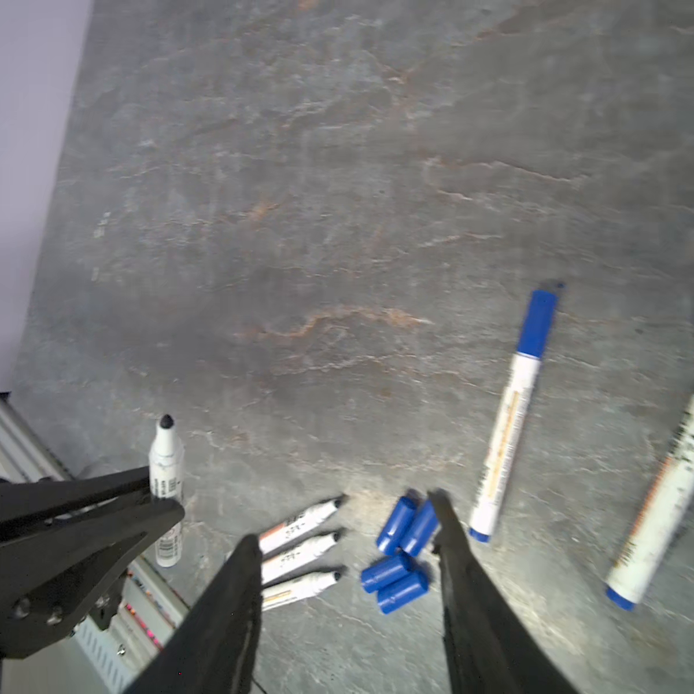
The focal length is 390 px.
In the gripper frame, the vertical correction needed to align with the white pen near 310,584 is 18.7 cm down.
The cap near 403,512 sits 16.6 cm from the gripper's fingertips.
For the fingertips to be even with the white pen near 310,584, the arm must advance 11.1 cm.
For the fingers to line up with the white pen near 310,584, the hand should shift 2.6 cm to the left.
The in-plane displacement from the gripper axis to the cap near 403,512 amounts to 3.6 cm to the right and 11.8 cm down.
